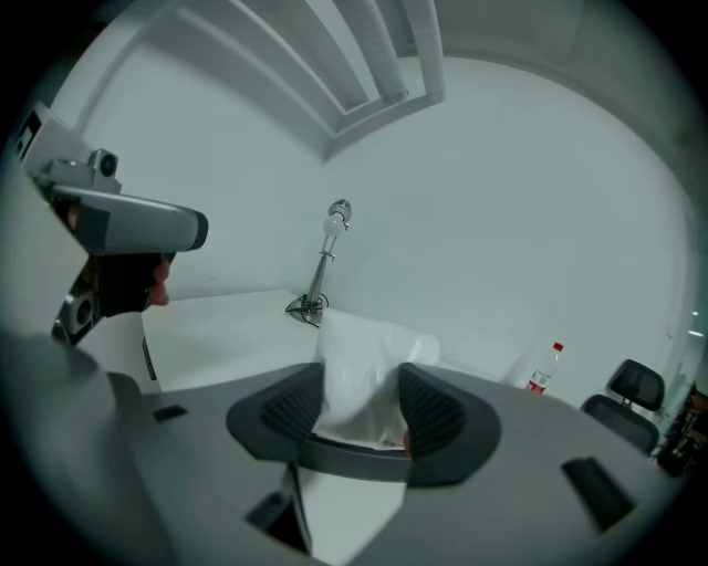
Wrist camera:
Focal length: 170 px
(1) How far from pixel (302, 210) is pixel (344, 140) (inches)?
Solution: Around 16.7 in, point to point.
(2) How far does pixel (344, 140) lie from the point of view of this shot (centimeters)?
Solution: Depth: 70.1 cm.
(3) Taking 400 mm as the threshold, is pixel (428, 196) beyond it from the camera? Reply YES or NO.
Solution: YES
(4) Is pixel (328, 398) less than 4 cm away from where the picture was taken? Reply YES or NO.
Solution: NO
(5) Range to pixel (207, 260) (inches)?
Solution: I'd estimate 18.5 in.
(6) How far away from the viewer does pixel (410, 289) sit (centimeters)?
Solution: Roughly 59.6 cm.
